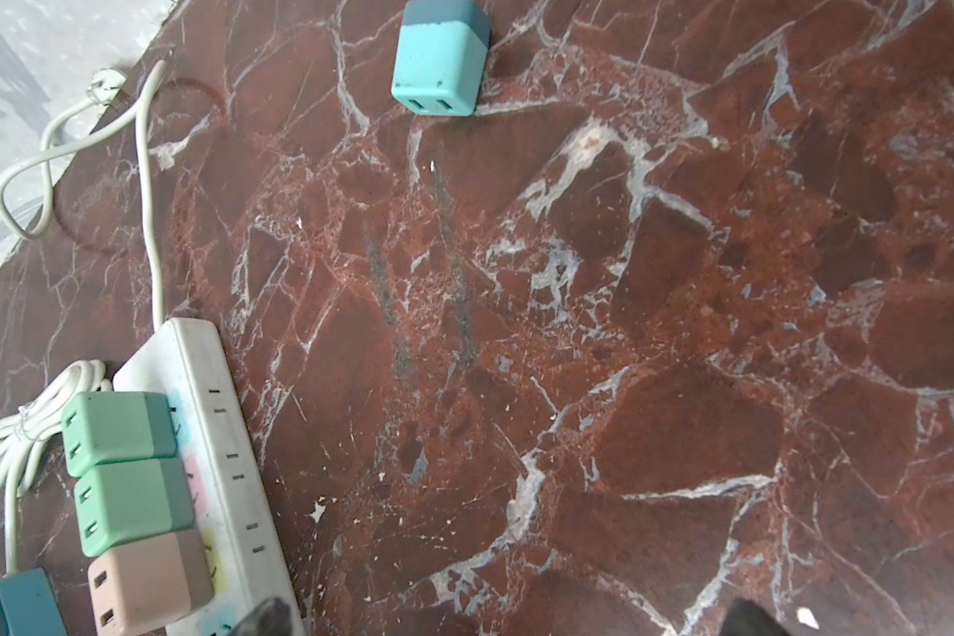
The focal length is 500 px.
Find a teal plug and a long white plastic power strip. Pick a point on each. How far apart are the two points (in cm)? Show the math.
Teal plug: at (442, 44), depth ≈ 24.1 cm
Long white plastic power strip: at (179, 364), depth ≈ 31.0 cm
Offset across the image ≈ 22.8 cm
Depth offset = 31.0 - 24.1 = 6.9 cm
Distance = √(offset across the image² + depth offset²) = √(22.8² + 6.9²) = 23.8 cm
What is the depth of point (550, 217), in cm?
23.7
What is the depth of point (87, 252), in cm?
43.6
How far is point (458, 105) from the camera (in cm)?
25.0
